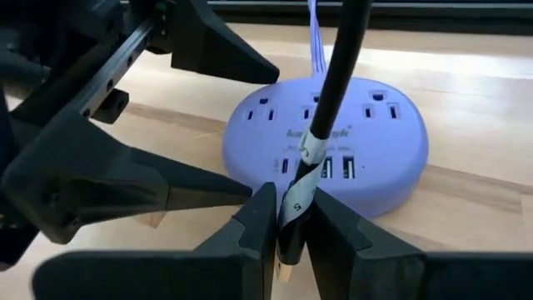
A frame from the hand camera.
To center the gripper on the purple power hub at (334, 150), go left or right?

right

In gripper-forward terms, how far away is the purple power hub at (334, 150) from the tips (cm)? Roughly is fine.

3

